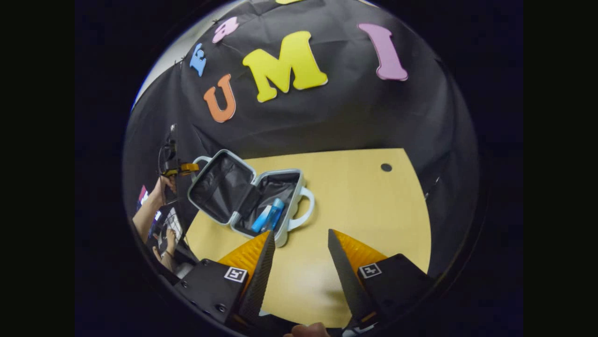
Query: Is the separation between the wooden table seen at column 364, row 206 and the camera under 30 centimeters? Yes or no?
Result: No
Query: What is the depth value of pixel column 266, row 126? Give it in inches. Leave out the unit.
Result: 30.7
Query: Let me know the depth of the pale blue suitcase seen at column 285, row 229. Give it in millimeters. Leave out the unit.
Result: 468
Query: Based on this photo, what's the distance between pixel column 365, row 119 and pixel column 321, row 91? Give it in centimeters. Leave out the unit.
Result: 24.6
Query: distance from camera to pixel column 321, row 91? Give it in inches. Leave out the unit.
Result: 22.4
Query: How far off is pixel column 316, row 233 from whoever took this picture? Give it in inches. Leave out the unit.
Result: 18.8
